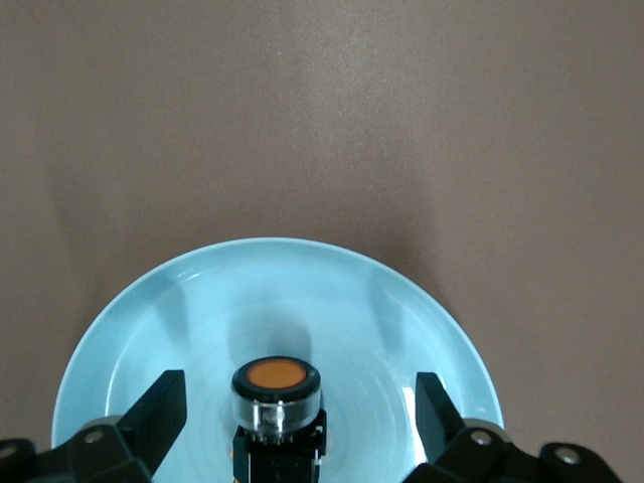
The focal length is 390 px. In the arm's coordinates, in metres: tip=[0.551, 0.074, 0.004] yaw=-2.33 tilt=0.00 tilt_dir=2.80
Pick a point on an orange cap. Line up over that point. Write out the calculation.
Orange cap: pixel (277, 377)
Spot straight below the gripper: (300, 393)
Offset right in the picture: about -0.008 m
Offset up in the picture: about 0.012 m
Picture right, in the arm's axes = (cos(yaw), sin(yaw)) = (cos(-2.33), sin(-2.33)) = (-0.688, -0.725)
Picture up, in the arm's axes = (-sin(yaw), cos(yaw)) = (0.725, -0.688)
Move = offset right * picture right + offset up * picture up = -0.008 * (-0.688, -0.725) + 0.012 * (0.725, -0.688) = (0.014, -0.002) m
Target = tip + move = (0.551, 0.074) + (0.014, -0.002) = (0.565, 0.072) m
Distance to move = sqrt(0.014^2 + (-0.002)^2) = 0.014 m
Lined up before moving (within 0.02 m)? 0.014 < 0.02, so yes
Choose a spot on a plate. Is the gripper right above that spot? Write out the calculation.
Plate: pixel (303, 287)
Spot straight below the gripper: (300, 393)
Offset right in the picture: about 0.003 m
Offset up in the picture: about 0.044 m
Picture right, in the arm's axes = (cos(yaw), sin(yaw)) = (cos(-2.33), sin(-2.33)) = (-0.688, -0.725)
Picture up, in the arm's axes = (-sin(yaw), cos(yaw)) = (0.725, -0.688)
Move = offset right * picture right + offset up * picture up = 0.003 * (-0.688, -0.725) + 0.044 * (0.725, -0.688) = (0.030, -0.032) m
Target = tip + move = (0.551, 0.074) + (0.030, -0.032) = (0.581, 0.042) m
Distance to move = sqrt(0.030^2 + (-0.032)^2) = 0.044 m
Lined up (within 0.02 m)? 0.044 >= 0.02, so no
